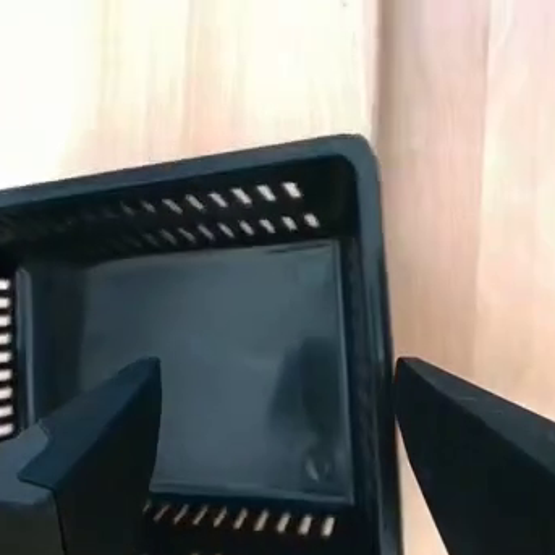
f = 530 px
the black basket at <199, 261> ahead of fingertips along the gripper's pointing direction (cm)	10.5
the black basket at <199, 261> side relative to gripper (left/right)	left
